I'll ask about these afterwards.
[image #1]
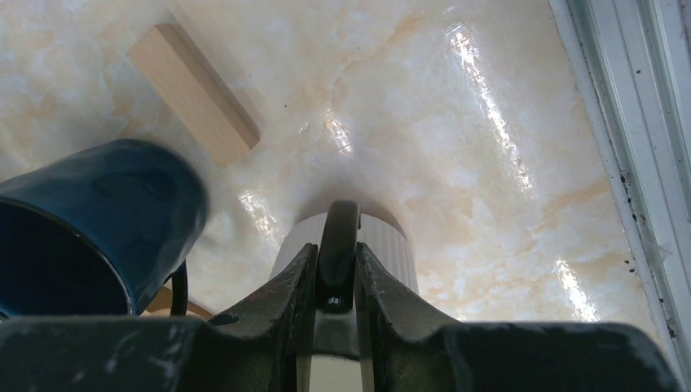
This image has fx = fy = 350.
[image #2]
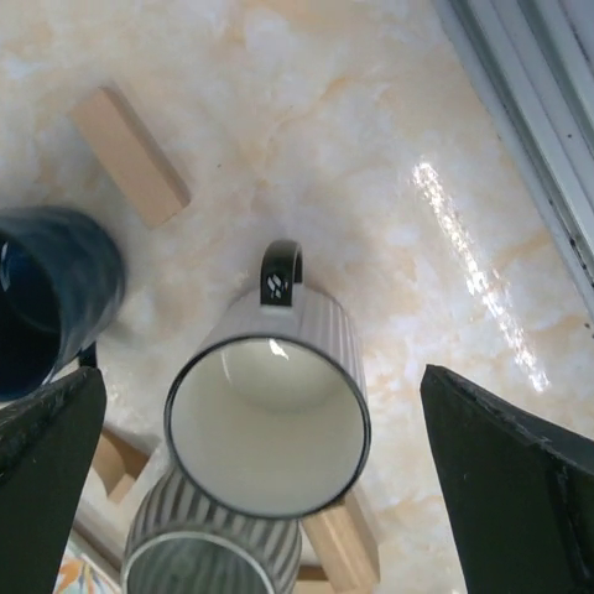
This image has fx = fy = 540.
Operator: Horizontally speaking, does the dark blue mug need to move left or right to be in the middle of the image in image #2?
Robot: right
